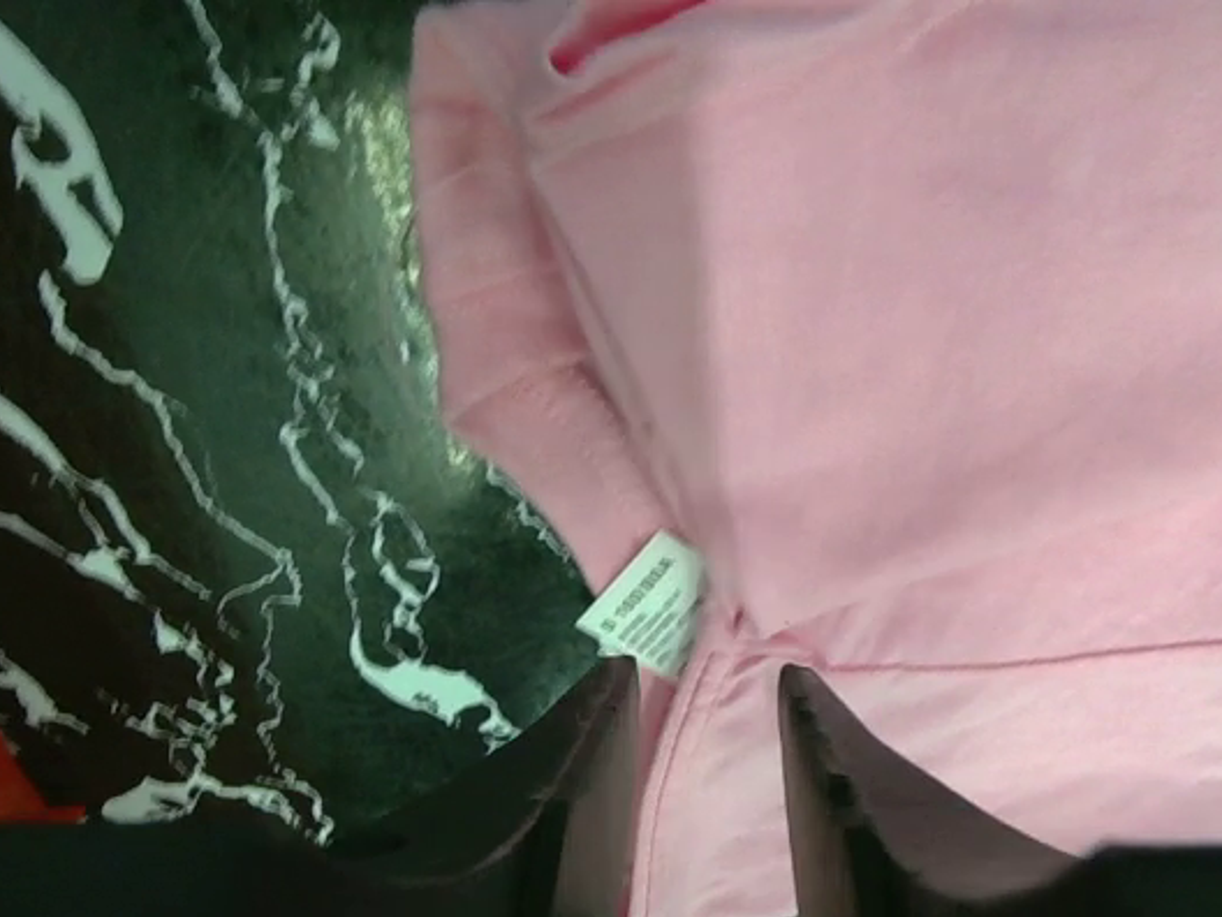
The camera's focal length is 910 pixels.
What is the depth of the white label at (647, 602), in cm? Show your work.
Real size ≈ 2.2 cm
Edges: (613, 579), (694, 633)
Size in pixels = √((694 − 613)² + (633 − 579)²) = 97 px
Distance from the camera = focal length × real size / size in pixels = 910 × 2.2 / 97 = 20.6 cm
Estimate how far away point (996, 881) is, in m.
0.061
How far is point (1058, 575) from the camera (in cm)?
19.9
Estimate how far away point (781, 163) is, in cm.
13.4
